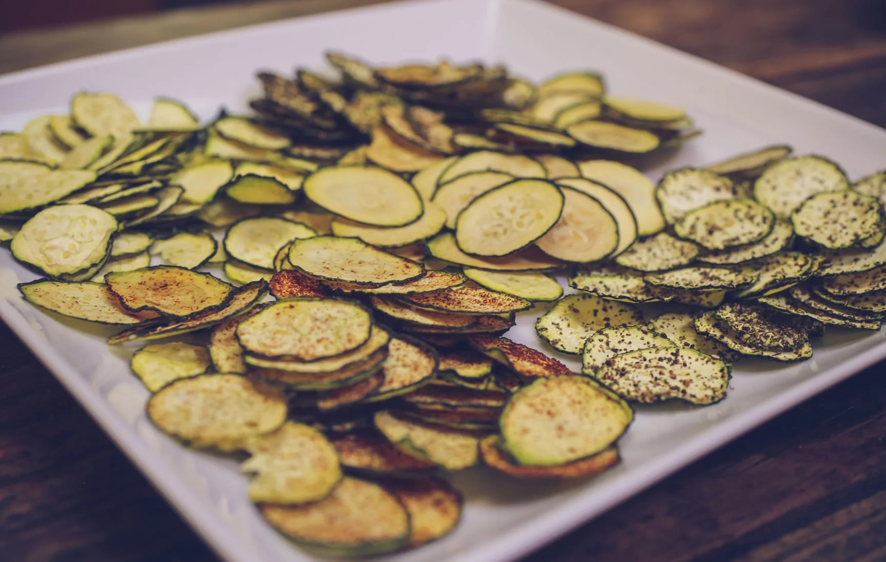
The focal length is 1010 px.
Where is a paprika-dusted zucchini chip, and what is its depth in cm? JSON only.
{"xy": [216, 409], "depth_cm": 30.8}
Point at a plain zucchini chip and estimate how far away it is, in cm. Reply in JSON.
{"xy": [345, 521], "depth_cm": 28.6}
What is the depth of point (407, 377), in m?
0.32
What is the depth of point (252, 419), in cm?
30.4
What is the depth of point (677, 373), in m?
0.34
